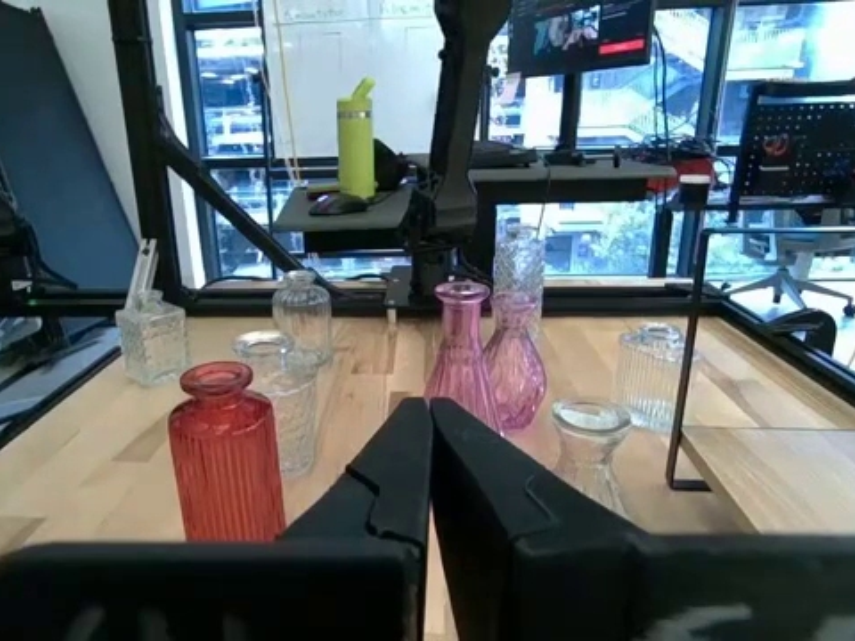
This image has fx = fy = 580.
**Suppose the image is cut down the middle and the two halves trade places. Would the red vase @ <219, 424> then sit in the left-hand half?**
no

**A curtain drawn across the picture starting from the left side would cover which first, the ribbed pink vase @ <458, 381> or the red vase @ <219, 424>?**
the red vase

